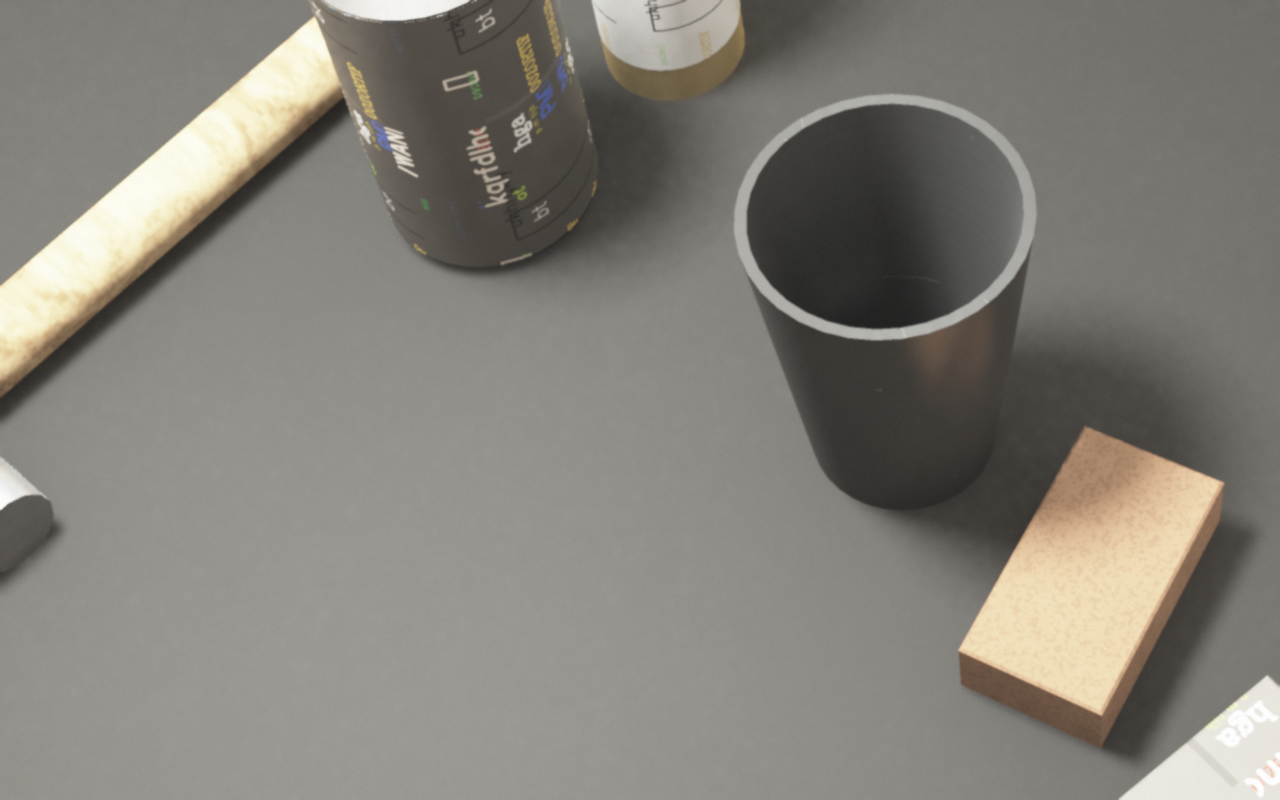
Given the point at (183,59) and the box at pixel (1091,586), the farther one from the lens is the point at (183,59).
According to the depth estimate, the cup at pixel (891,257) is 677 millimeters from the camera.
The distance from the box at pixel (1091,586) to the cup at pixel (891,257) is 105 millimeters.
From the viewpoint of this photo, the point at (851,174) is 650 millimeters away.
